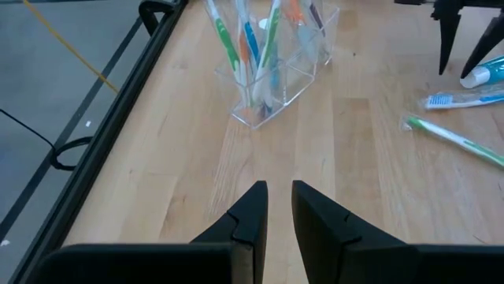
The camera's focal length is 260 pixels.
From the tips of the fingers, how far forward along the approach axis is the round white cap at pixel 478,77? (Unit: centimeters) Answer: It's 22.4 centimeters.
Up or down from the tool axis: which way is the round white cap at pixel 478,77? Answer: Move the gripper up.
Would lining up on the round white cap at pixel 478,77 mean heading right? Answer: yes
